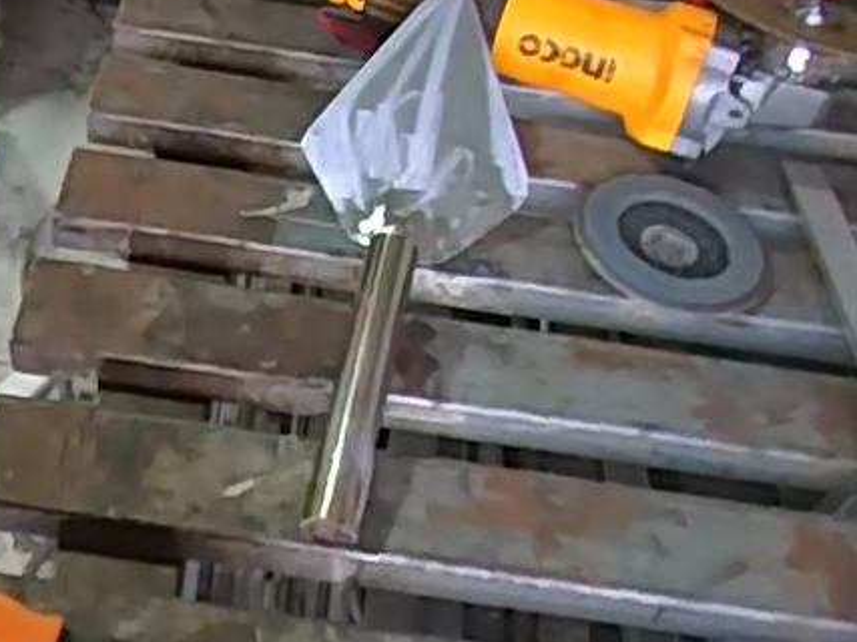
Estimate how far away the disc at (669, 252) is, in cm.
58.8
